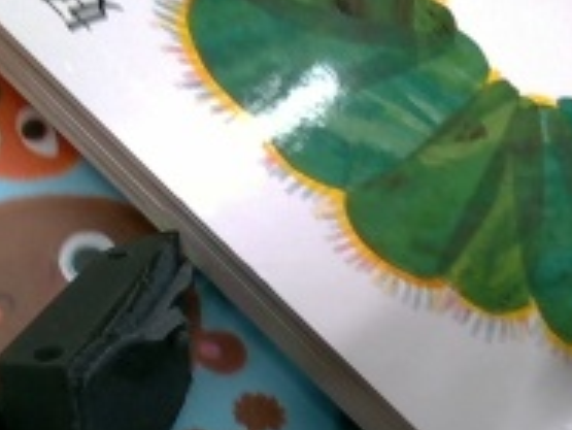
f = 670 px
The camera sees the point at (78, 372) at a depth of 64 mm.
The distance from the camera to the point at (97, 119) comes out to 81 mm.
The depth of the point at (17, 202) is 106 mm.
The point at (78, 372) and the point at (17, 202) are 50 mm apart.
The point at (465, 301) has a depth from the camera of 87 mm.
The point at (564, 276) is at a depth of 93 mm.
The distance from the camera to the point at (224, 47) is 89 mm.
